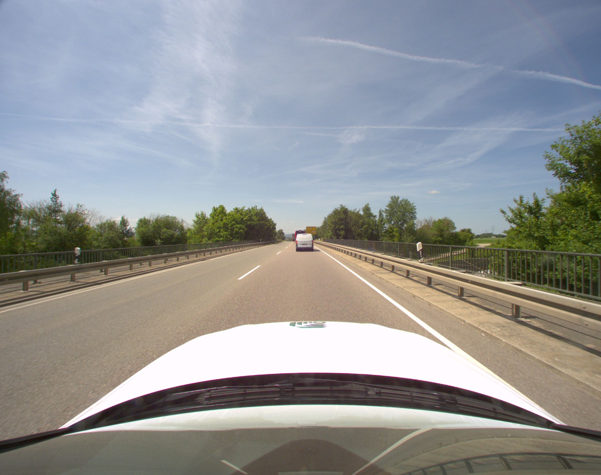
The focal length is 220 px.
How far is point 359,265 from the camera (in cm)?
1121

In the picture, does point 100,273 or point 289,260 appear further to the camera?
point 289,260

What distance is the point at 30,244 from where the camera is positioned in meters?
33.0

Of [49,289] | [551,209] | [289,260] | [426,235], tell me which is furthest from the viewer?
[426,235]

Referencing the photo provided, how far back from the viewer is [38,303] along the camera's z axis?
19.1 feet

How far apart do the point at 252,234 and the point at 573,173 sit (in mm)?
52774

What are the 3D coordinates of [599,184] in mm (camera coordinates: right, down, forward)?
(8765, -1500, 6684)

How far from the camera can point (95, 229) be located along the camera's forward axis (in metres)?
43.3

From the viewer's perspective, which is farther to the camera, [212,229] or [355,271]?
[212,229]

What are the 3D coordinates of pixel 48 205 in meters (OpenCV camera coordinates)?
(-42.29, -4.99, 37.13)

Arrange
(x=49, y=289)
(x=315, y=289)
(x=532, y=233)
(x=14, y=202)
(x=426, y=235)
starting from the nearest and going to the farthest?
(x=315, y=289) < (x=49, y=289) < (x=532, y=233) < (x=14, y=202) < (x=426, y=235)

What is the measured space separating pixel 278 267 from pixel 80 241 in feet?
144

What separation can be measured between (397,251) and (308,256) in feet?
21.3

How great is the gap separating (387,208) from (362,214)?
18.6m

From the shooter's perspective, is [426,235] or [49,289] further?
[426,235]

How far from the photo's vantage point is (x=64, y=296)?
6.46 meters

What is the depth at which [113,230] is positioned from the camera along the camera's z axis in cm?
3876

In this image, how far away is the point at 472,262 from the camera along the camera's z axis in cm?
774

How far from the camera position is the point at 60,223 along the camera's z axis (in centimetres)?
3557

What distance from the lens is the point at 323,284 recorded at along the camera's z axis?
23.4ft

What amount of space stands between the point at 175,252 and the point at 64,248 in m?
32.8

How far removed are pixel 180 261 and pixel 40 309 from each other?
10.3 meters

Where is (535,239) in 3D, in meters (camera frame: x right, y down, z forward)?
(8.87, 0.14, 8.66)
